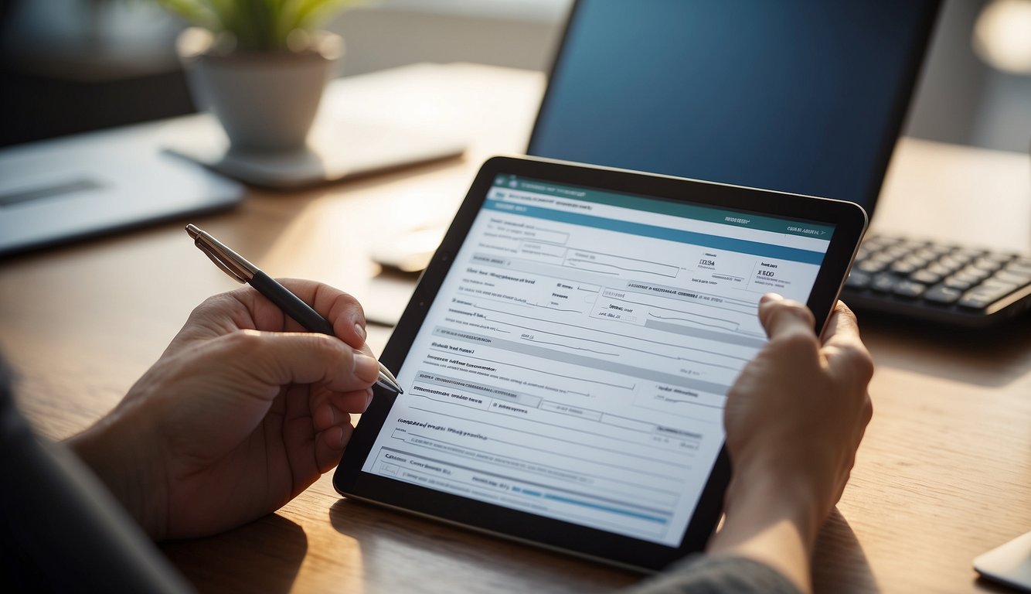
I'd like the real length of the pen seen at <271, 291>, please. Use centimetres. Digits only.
13.1
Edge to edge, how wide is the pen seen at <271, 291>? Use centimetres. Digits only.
0.9
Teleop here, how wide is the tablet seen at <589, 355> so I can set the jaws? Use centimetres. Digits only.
19.1
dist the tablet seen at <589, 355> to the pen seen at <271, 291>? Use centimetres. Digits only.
15.8
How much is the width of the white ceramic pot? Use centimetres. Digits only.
10.5
